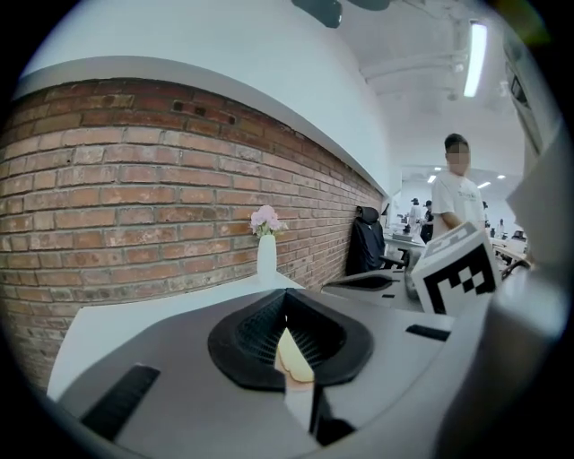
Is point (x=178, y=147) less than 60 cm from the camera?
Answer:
yes
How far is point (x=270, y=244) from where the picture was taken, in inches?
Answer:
18.8 in
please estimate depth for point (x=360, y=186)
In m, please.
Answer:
1.313 m
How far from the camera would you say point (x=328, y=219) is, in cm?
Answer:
92.7 cm
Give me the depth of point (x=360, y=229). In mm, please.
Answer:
1175 mm
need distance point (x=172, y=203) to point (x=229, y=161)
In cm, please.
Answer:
23.0 cm
